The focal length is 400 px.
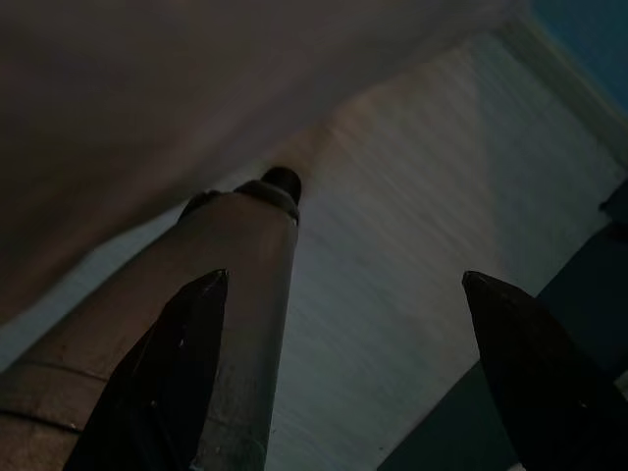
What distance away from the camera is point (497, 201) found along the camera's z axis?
651 mm

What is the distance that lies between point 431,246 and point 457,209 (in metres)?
0.076

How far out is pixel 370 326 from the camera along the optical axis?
68.8 centimetres

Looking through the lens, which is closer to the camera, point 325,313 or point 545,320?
point 545,320

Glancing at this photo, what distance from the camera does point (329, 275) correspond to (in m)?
0.679

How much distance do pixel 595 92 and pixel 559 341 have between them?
0.660 metres

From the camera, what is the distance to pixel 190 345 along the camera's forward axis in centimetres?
8.8

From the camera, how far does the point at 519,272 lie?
66.3 cm

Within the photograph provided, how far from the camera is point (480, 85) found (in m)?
0.635

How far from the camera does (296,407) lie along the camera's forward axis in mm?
709

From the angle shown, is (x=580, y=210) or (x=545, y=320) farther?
(x=580, y=210)

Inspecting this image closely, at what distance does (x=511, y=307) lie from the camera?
9.1 centimetres

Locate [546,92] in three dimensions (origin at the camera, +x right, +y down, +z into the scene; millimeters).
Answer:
(373, -220, 630)

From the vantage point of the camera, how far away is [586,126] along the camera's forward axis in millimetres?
637

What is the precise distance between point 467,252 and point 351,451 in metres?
0.418

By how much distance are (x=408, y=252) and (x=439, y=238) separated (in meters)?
0.057

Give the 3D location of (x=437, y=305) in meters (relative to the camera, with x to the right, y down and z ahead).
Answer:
(0.216, 0.131, 0.688)

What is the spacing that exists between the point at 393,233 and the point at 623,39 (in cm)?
39.7

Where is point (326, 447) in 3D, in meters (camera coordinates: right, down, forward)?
(0.024, 0.397, 0.719)

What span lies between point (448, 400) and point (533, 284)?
0.252m

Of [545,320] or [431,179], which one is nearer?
[545,320]
